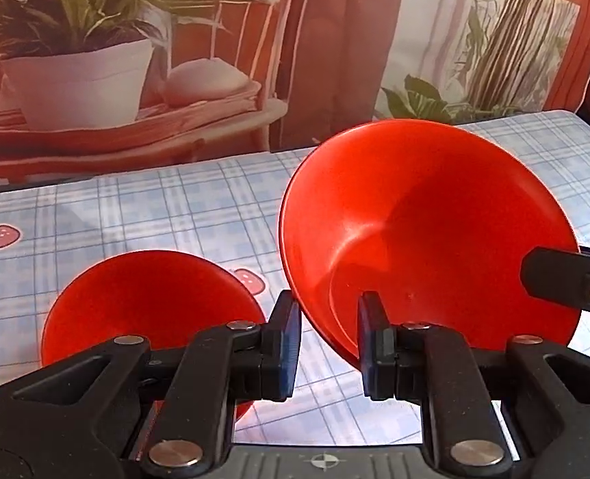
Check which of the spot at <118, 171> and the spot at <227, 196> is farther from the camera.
The spot at <118, 171>
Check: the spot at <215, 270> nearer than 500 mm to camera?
Yes
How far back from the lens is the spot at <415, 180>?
Around 208 mm
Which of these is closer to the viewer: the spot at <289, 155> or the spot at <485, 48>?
The spot at <289, 155>
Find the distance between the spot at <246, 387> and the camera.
Around 102 mm
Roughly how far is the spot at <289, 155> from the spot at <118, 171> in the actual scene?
Around 187 mm
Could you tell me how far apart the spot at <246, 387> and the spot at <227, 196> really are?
Around 304 mm
